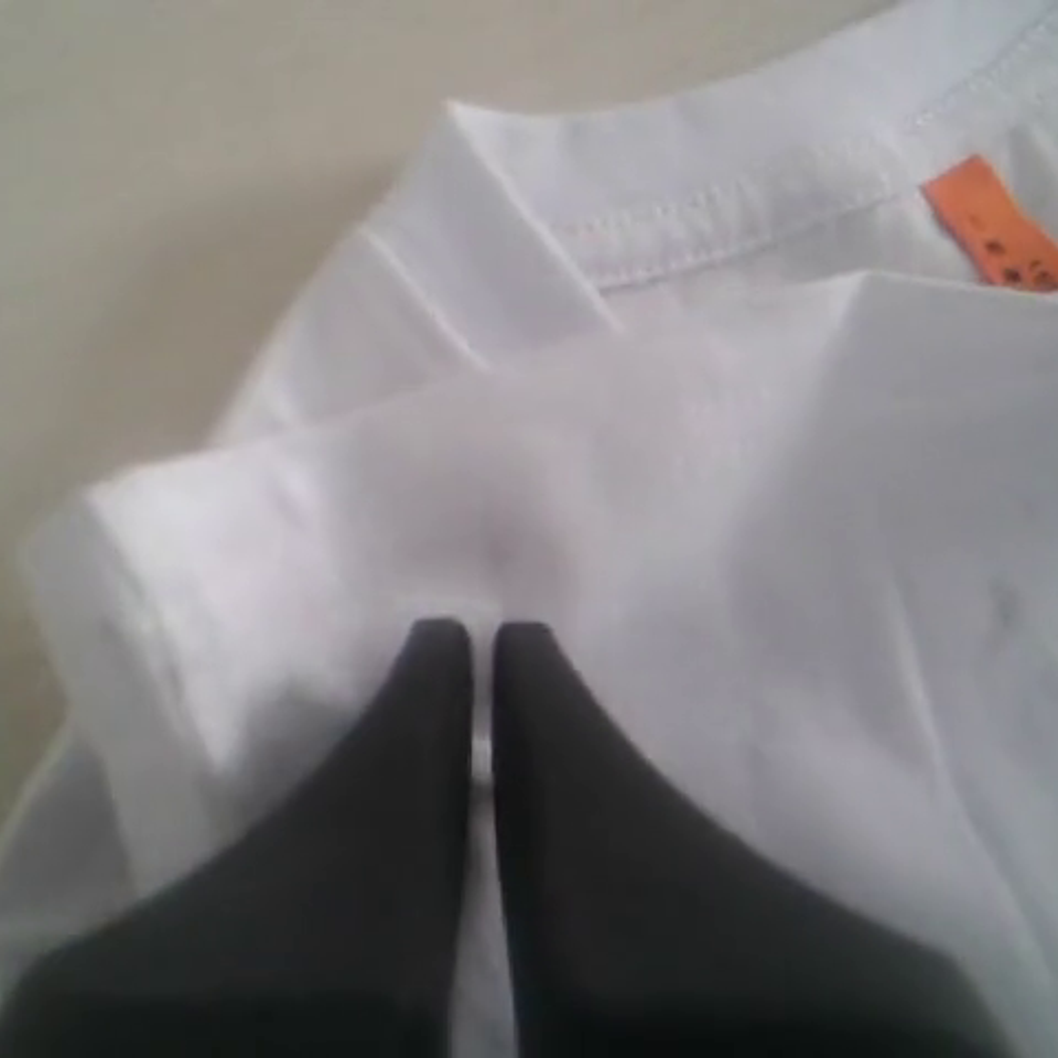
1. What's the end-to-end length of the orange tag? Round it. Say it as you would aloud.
One inch
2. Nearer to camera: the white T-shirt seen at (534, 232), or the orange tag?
The white T-shirt
